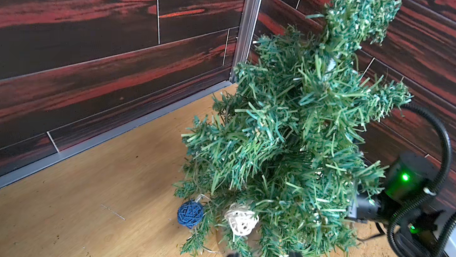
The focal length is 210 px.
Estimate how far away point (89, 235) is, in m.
0.339
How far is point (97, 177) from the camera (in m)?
0.399
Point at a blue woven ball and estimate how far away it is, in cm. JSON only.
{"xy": [190, 212], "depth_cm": 25.4}
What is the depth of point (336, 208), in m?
0.175
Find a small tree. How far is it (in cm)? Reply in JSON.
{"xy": [275, 156], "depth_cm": 19.8}
